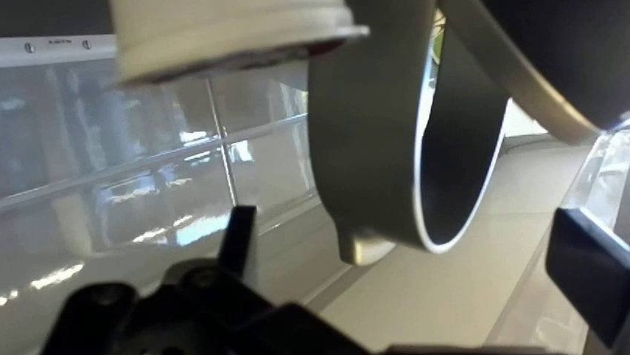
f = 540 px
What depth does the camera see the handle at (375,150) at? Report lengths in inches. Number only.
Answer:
5.7
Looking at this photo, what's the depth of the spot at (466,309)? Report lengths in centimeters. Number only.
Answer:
58.4
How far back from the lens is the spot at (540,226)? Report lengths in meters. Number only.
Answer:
0.765
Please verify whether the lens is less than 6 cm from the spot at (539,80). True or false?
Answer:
False
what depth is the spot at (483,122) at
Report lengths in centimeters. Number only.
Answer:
22.6
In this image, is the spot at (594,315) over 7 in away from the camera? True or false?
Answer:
False
